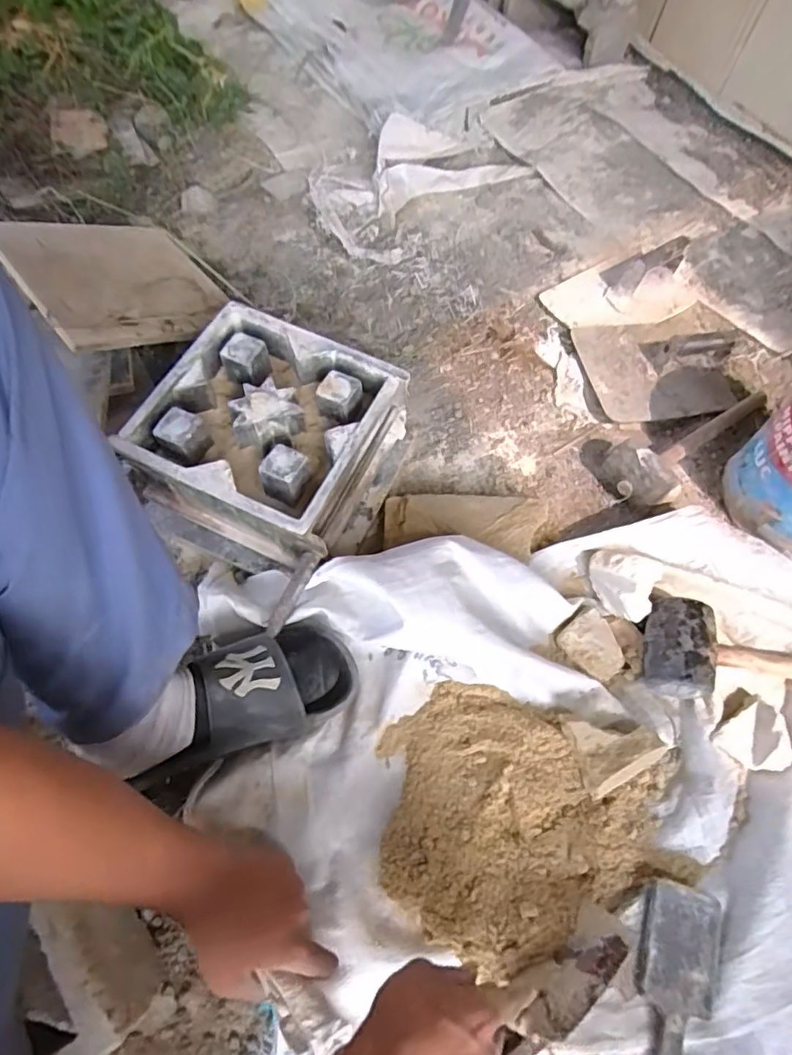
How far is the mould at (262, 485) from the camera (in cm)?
65.5
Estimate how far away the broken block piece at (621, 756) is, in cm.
58.7
